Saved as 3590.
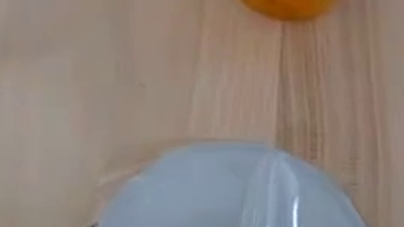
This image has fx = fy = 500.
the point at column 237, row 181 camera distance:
0.078m
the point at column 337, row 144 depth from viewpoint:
0.155m
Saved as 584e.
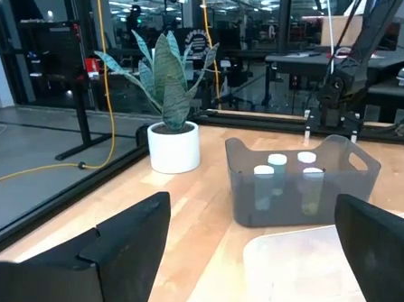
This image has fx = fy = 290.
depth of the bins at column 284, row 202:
0.368m
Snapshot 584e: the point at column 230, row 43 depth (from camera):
2.850m
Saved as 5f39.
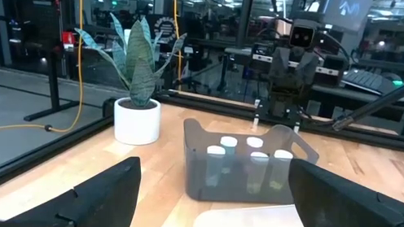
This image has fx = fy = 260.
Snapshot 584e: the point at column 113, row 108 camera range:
3.781m
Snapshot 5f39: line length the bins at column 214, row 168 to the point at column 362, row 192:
0.298m
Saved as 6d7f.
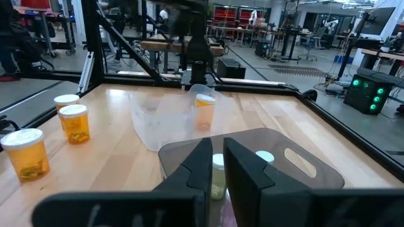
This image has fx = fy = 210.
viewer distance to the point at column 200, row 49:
0.652m
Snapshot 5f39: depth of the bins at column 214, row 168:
0.366m
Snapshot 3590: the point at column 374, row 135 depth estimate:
0.156m
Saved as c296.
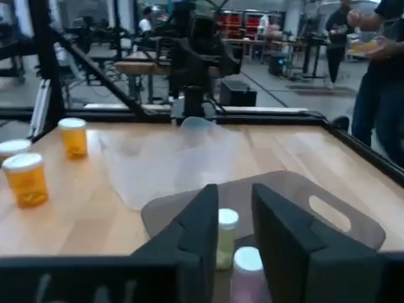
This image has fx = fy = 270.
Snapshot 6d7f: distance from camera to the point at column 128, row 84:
0.747m
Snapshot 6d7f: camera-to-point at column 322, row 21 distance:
4.234m
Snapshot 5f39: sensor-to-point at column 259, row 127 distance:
0.718m
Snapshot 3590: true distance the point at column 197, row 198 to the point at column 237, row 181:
0.007m
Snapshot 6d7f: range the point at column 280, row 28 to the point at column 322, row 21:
0.866m
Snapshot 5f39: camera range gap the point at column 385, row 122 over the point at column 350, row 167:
0.379m
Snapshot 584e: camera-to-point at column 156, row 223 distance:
0.092m
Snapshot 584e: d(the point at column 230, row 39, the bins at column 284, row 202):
2.732m
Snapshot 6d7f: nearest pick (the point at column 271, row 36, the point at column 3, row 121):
the point at column 3, row 121
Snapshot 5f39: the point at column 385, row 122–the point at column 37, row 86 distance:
3.774m
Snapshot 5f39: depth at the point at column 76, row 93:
3.269m
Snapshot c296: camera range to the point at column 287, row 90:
3.901m
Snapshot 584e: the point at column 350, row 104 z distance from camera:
0.669m
